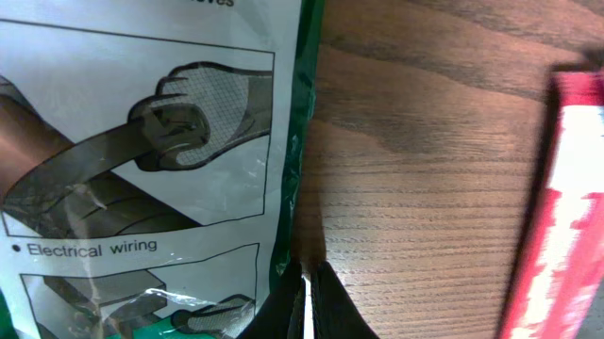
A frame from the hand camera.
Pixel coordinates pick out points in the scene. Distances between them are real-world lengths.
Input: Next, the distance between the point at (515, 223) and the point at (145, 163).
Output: 11.7 cm
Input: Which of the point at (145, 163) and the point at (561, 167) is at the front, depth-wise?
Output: the point at (145, 163)
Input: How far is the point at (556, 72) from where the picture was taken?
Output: 8.7 cm
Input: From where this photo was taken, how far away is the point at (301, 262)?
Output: 9.4 cm
